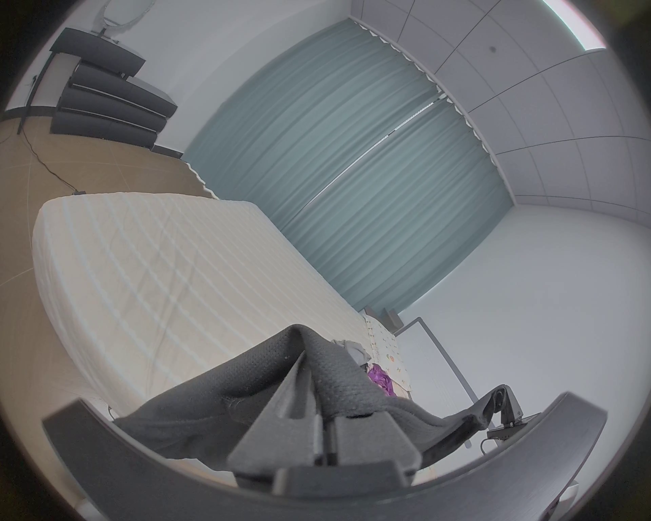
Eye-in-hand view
Is the spot at [392, 148] nearer the camera than the spot at [242, 205] is? Answer: No.
Check: the spot at [282, 194] nearer than 3.7 meters to camera? Answer: Yes.
what is distance of the spot at [321, 117] to the camera Answer: Roughly 1.49 meters.
Is it more than 0.8 meters from the camera to the spot at [312, 156]? Answer: Yes.
I need to know which is nearer the camera, the spot at [331, 231] or the spot at [379, 338]. Answer: The spot at [379, 338] is closer to the camera.
